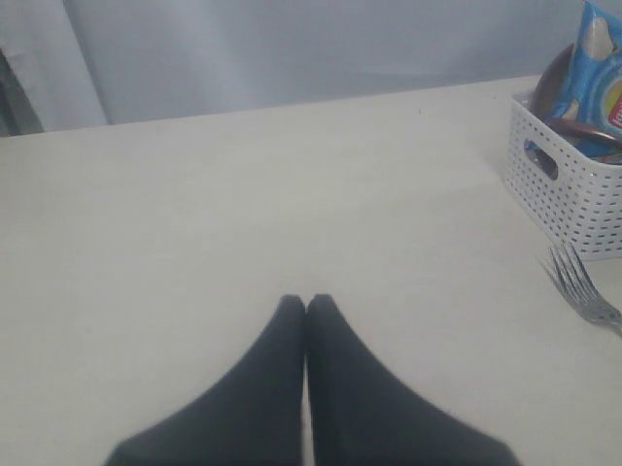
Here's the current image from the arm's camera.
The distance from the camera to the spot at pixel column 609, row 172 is 33 cm.
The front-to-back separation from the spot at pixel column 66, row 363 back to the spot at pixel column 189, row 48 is 37 cm.
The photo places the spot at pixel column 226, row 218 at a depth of 46 cm.
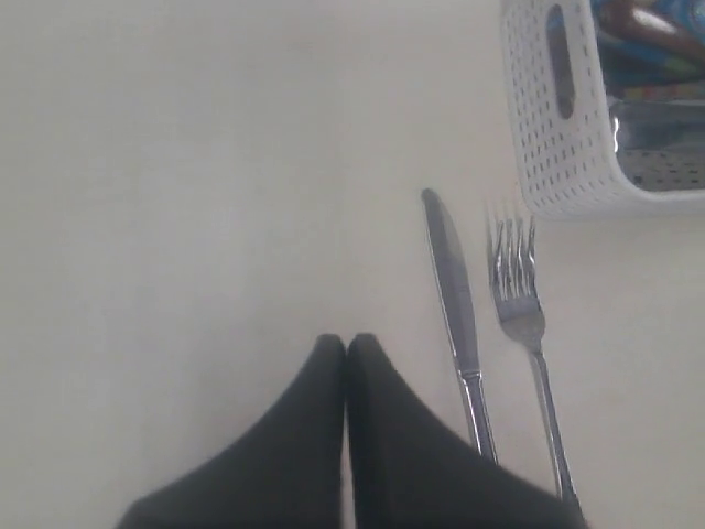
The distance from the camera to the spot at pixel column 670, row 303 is 31 cm.
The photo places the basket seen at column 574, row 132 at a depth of 24 cm.
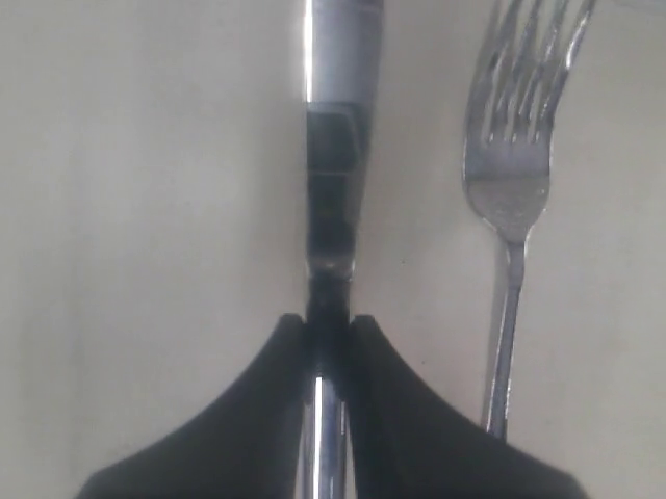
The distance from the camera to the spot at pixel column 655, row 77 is 15 cm.
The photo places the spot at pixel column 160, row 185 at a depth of 14 cm.
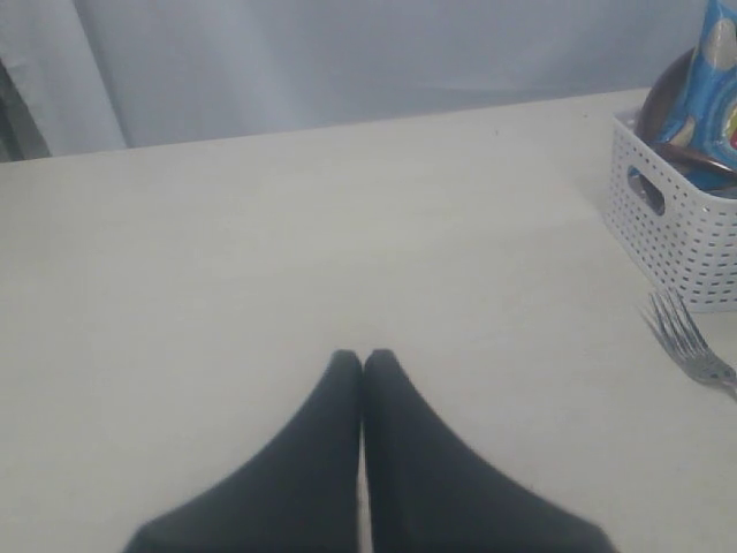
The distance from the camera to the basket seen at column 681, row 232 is 36 cm.
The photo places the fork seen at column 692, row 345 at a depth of 35 cm.
